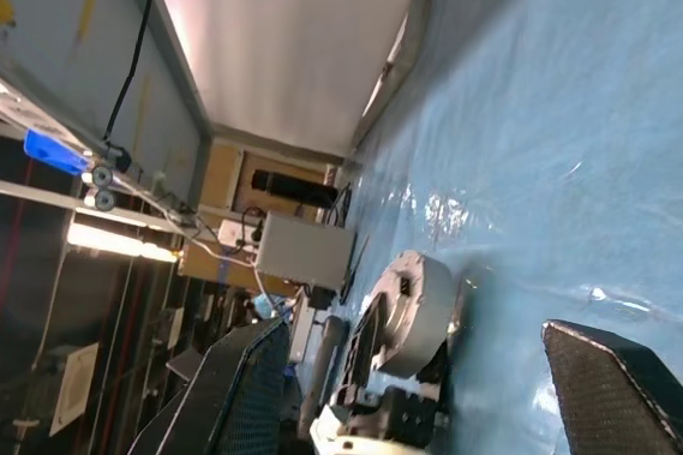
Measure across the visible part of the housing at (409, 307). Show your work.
Physical size ~ 8.4 cm
Endpoints: (390, 375), (424, 256)
Size in the image = sqrt((424 - 390)**2 + (375 - 256)**2) = 124 px
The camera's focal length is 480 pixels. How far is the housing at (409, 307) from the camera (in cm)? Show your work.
Depth = focal length * physical size / size in the image = 480 * 8.4 / 124 = 32.5 cm
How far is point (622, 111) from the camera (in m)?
0.215
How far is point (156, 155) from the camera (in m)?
0.846
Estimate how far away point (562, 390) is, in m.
0.097
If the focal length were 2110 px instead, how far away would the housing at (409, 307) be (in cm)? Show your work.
Depth = focal length * physical size / size in the image = 2110 * 8.4 / 124 = 142.9 cm
